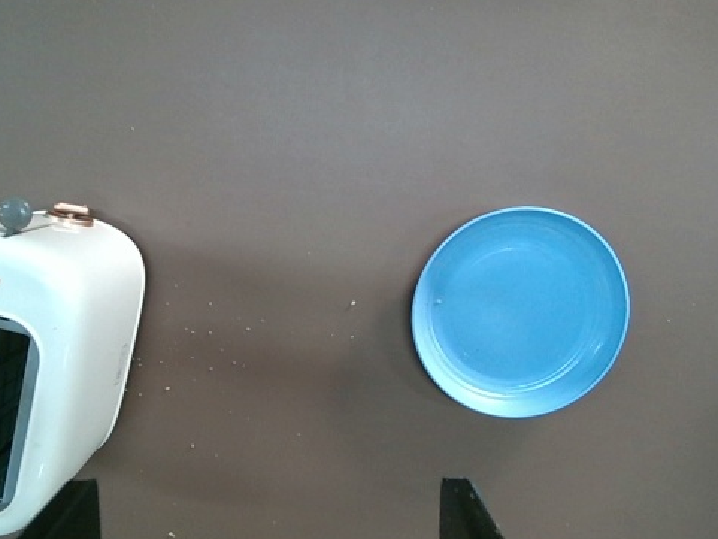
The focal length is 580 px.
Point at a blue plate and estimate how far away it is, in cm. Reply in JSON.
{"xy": [523, 312], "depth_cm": 54.7}
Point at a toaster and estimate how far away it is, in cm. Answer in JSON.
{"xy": [66, 312], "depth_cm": 38.6}
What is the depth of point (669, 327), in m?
0.556
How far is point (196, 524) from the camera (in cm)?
58.6
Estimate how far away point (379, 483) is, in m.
0.579
